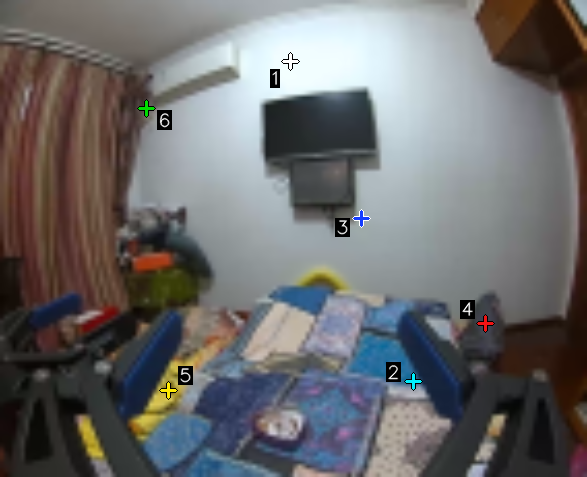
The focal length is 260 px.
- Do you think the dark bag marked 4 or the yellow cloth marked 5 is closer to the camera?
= yellow cloth
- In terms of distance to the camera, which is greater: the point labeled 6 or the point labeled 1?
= point labeled 6
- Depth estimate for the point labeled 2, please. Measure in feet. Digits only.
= 1.8
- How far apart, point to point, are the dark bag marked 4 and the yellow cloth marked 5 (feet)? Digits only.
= 5.4
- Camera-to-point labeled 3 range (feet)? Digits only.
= 5.2
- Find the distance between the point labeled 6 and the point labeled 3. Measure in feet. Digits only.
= 7.4
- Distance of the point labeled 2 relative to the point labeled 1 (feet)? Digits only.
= 6.6
